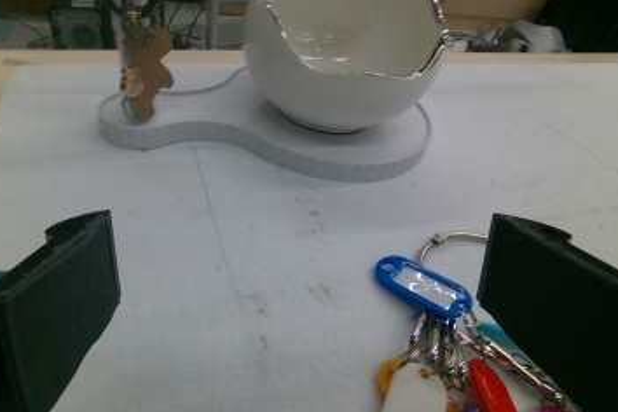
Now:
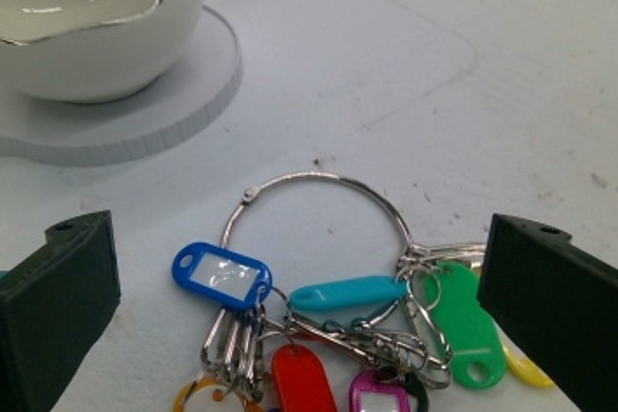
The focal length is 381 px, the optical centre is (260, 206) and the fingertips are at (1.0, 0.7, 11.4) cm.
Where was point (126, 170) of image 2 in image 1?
[332, 186]
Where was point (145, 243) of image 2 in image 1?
[350, 244]
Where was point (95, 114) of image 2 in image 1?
[312, 137]
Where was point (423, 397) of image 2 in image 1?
out of view
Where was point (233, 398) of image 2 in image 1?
[436, 380]
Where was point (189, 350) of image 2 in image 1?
[387, 334]
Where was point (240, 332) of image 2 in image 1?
[441, 334]
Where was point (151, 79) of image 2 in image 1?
[361, 127]
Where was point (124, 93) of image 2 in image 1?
[339, 129]
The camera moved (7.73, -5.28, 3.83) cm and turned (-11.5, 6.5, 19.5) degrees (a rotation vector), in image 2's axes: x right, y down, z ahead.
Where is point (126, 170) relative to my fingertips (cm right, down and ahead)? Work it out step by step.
In image 1: (332, 186)
Lens distortion: small
Corrected for the turn = (332, 186) rotated by (11.5, -6.5, -19.5) degrees = (266, 93)
Disparity in x = 266 − 126 = 140 px
Pixels from centre = 266 − 260 = 6 px
Depth = (focal length × move right − pixels from centre × move ahead) / disparity = (381 × 7.73 − 6 × 3.83) / 140 = (2945.13 − 22.98) / 140 = 2922.15 / 140 = 20.9 cm
Right of the camera = (x − centre x) × depth / focal length = (126 − 260) × 20.9 / 381 = -7.4 cm
Down from the camera = (y − centre y) × depth / focal length = (170 − 206) × 20.9 / 381 = -2.0 cm
Offset = (right, down, depth) − fingertips = (-7.4, -2.0, 20.9) − (1.0, 0.7, 11.4) = (-8.4, -2.7, 9.5) cm
Would the fingertips close on that exact spot? no
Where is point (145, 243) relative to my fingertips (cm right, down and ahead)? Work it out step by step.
In image 1: (350, 244)
Lens distortion: small
Corrected for the turn = (350, 244) rotated by (11.5, -6.5, -19.5) degrees = (301, 144)
Disparity in x = 301 − 145 = 156 px
Pixels from centre = 301 − 260 = 41 px
Depth = (focal length × move right − pixels from centre × move ahead) / disparity = (381 × 7.73 − 41 × 3.83) / 156 = (2945.13 − 157.03) / 156 = 2788.1 / 156 = 17.9 cm
Right of the camera = (x − centre x) × depth / focal length = (145 − 260) × 17.9 / 381 = -5.4 cm
Down from the camera = (y − centre y) × depth / focal length = (243 − 206) × 17.9 / 381 = 1.7 cm
Offset = (right, down, depth) − fingertips = (-5.4, 1.7, 17.9) − (1.0, 0.7, 11.4) = (-6.4, 1.0, 6.5) cm
Would the fingertips close on that exact spot? no
